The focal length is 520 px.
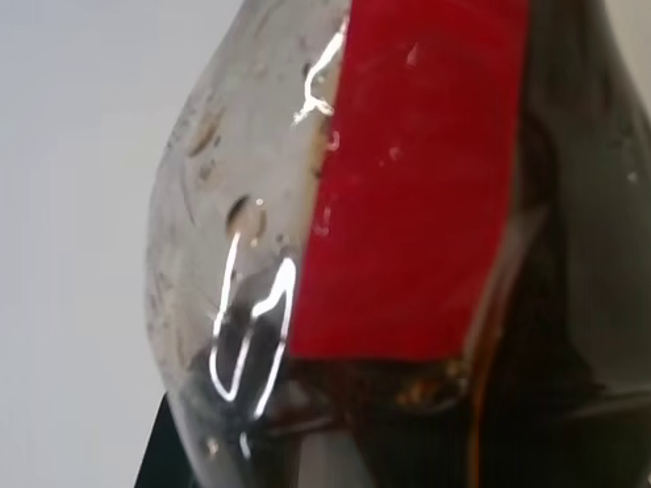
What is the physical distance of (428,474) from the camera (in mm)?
60

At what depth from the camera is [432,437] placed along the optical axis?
62mm

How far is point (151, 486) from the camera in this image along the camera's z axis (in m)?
0.064

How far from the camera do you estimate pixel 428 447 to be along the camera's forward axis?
6.1 cm

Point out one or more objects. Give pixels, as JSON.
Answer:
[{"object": "bottle", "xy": [414, 245]}]
